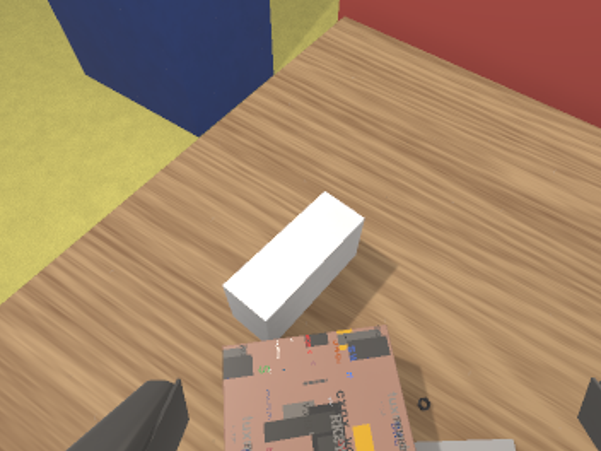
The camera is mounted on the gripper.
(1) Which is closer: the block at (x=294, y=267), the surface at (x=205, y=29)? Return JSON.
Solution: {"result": "block at (x=294, y=267)"}
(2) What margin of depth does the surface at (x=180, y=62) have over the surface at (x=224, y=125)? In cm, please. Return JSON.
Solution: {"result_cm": 80.7}
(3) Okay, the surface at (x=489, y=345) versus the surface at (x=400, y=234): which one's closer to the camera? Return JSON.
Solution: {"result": "surface at (x=489, y=345)"}
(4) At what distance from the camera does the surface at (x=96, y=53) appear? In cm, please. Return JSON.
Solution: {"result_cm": 158.4}
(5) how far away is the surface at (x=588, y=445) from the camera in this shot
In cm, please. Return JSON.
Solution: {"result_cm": 31.6}
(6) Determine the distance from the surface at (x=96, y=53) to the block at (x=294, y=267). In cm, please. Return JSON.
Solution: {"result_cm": 157.7}
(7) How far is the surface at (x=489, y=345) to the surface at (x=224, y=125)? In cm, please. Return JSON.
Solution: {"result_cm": 38.8}
